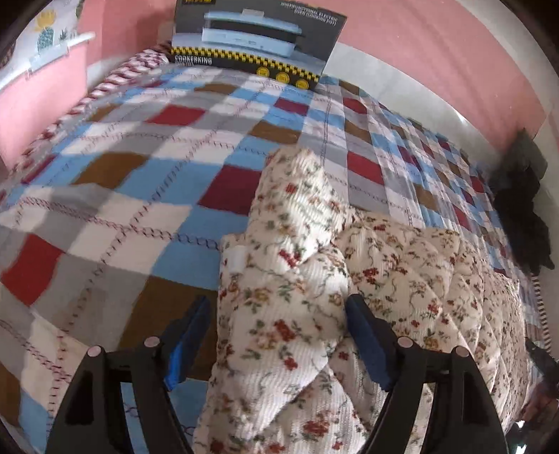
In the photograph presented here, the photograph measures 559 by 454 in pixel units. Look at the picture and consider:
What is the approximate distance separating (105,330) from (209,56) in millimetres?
627

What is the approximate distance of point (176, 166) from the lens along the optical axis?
0.22m

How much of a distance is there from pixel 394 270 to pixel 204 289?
13.3 cm

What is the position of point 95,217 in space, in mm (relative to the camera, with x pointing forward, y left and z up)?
(149, 169, 12)

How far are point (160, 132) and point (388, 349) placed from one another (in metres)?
0.32

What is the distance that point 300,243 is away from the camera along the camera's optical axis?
10.5 cm

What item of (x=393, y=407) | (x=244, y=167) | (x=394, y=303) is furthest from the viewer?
(x=244, y=167)

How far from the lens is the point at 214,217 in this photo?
19.4cm

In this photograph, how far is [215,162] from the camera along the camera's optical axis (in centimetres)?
23.8

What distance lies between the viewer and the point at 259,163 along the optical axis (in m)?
0.26

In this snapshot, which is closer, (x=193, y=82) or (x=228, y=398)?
(x=228, y=398)

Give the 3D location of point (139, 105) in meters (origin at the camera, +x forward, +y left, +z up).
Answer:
(0.276, 0.238, 0.215)

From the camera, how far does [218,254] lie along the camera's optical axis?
17.2 cm

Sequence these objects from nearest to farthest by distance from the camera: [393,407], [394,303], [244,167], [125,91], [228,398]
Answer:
[393,407] < [228,398] < [394,303] < [244,167] < [125,91]

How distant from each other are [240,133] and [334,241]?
0.24m

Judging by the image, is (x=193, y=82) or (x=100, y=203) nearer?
(x=100, y=203)

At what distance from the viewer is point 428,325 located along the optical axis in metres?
0.10

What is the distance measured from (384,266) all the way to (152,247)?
0.564 ft

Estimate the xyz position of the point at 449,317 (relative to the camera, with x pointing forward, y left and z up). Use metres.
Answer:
(0.097, -0.107, -0.055)

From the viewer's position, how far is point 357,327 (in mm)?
86

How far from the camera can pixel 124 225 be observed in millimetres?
157

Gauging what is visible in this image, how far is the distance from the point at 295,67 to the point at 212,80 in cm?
20.9
